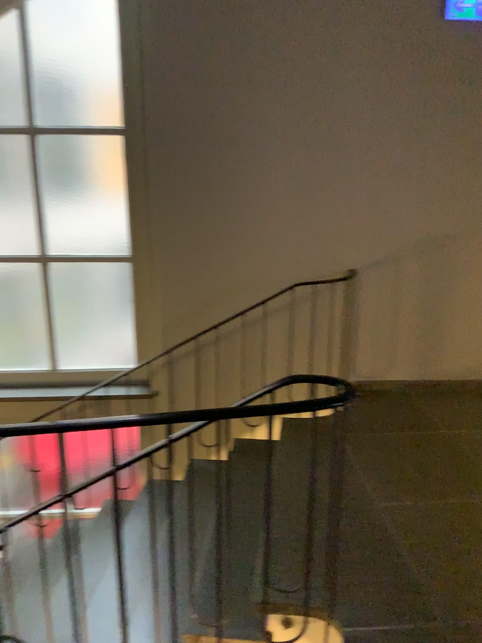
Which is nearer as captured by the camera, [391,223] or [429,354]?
[391,223]

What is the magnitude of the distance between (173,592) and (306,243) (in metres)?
2.34

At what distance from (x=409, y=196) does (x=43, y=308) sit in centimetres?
275

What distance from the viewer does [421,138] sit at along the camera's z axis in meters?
3.56

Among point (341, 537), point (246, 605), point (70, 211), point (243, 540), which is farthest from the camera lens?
point (70, 211)

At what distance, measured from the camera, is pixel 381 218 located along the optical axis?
12.1ft

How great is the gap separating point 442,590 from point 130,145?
315cm

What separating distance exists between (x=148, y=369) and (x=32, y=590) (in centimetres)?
154

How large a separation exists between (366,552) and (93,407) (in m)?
2.39

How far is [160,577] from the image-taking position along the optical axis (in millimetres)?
2471

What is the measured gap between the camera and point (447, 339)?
3.93m

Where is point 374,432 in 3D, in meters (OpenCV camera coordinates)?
(0.83, 0.73, 3.31)

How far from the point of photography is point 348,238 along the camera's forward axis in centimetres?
370

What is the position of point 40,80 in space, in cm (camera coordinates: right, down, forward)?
(-134, -156, 356)

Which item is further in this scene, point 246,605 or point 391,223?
point 391,223

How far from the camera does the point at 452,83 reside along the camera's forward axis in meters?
3.48

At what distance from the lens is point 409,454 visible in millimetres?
3021

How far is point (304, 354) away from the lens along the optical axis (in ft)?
12.7

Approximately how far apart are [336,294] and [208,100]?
157 cm

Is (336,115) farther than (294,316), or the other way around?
(294,316)

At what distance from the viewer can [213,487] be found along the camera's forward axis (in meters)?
3.20

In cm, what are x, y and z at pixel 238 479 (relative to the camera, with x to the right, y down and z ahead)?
(-1, 99, 318)

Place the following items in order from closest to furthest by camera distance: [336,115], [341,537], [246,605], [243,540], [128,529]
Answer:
[246,605]
[341,537]
[243,540]
[128,529]
[336,115]
